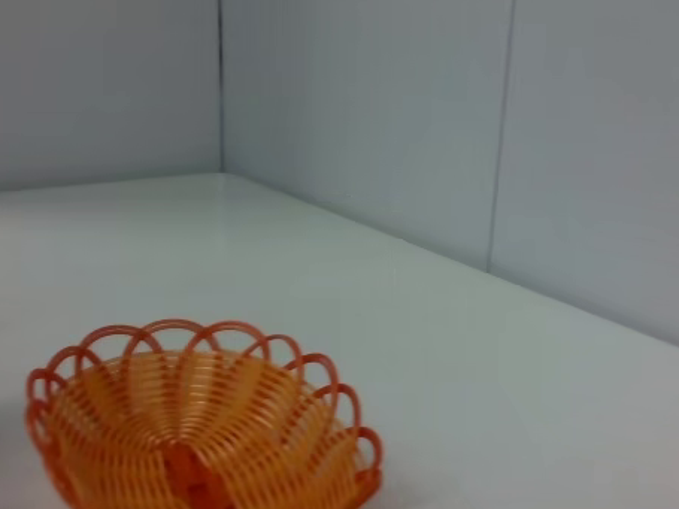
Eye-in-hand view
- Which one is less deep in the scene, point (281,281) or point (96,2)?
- From the camera's viewpoint, the closer of point (281,281) and point (96,2) is point (281,281).
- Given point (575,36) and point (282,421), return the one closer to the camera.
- For point (575,36) versus point (282,421), closer to the camera is point (282,421).
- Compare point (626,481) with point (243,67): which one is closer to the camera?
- In the depth comparison of point (626,481) and point (243,67), the closer one is point (626,481).
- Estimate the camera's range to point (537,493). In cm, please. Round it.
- In this image, the depth of point (537,493) is roughly 40 centimetres.
